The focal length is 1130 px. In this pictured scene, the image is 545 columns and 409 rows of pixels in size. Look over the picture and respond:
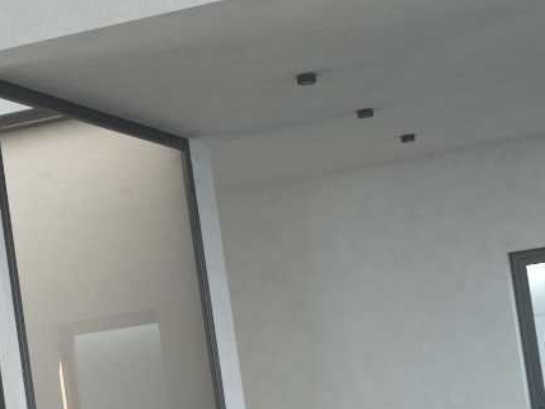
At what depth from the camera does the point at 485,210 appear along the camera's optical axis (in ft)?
23.7

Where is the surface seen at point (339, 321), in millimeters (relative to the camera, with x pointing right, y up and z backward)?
(448, -785, -7512)

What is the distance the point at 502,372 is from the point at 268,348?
161cm

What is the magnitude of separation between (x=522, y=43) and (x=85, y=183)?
190 cm

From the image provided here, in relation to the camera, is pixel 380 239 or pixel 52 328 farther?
pixel 380 239

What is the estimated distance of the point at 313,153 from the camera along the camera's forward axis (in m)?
6.71

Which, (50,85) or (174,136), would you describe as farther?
(174,136)

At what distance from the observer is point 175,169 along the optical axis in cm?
563

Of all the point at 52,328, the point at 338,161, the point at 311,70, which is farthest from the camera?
the point at 338,161

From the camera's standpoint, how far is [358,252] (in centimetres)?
750

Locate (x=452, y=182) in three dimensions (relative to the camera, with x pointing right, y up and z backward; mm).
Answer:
(1176, 148, -7319)

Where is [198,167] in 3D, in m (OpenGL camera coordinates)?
(-0.37, 0.19, -5.90)

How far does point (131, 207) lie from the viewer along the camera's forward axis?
5111 millimetres

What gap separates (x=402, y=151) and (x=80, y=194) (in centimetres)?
286

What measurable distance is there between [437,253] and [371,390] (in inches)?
39.9

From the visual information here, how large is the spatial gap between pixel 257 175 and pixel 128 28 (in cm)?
347

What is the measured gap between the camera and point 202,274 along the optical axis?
569cm

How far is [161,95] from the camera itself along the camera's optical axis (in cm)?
485

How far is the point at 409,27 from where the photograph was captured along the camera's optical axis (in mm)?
4246

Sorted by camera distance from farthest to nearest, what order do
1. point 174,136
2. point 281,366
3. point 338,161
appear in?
point 281,366 > point 338,161 > point 174,136

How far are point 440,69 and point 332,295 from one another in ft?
9.38

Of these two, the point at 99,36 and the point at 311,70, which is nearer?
the point at 99,36

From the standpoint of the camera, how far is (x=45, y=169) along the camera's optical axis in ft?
14.7
